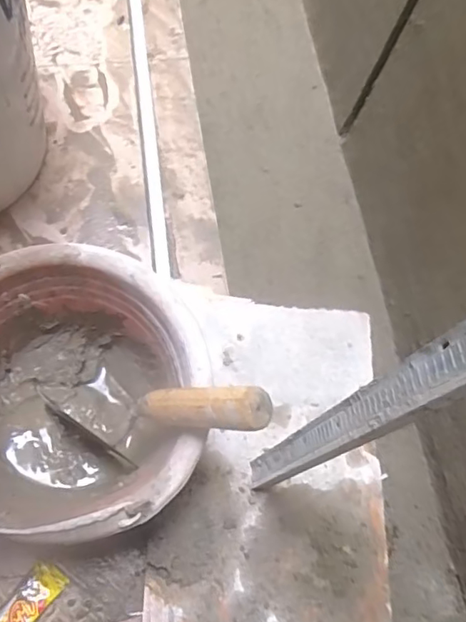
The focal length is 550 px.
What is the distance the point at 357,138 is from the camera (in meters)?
0.794

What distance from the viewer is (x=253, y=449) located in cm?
56.4

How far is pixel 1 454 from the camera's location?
50.6 centimetres

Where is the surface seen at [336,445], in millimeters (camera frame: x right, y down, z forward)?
(68, 93, 385)

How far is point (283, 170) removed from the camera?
31.72 inches

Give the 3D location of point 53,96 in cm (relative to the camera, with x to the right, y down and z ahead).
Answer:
(-25.2, -29.7, 74.0)

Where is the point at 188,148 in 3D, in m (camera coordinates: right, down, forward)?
(-0.064, -0.218, 0.742)

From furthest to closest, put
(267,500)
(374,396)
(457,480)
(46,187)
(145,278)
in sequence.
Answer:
1. (46,187)
2. (457,480)
3. (267,500)
4. (145,278)
5. (374,396)

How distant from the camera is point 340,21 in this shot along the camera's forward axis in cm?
82.8

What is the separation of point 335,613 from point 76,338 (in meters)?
0.373

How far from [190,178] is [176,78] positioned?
16.8 cm

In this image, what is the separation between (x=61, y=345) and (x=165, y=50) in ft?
1.581

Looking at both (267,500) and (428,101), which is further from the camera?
(428,101)

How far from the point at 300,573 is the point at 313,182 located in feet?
1.684

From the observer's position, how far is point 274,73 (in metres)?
0.867

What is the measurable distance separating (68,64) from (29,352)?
0.447m

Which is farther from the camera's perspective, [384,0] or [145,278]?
[384,0]

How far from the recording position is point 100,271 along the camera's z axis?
48.8 cm

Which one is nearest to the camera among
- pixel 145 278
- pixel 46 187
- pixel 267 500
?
pixel 145 278

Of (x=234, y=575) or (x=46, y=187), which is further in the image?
(x=46, y=187)

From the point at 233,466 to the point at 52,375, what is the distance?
0.702ft

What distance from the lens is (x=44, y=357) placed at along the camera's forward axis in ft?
1.862

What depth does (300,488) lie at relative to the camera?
1.848 ft
